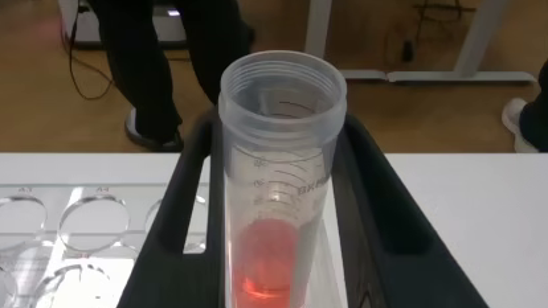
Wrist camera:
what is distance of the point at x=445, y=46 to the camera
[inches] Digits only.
76.6
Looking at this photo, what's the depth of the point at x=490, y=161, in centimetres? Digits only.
32.0
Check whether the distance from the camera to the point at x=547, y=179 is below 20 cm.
no
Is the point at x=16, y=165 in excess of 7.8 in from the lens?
yes
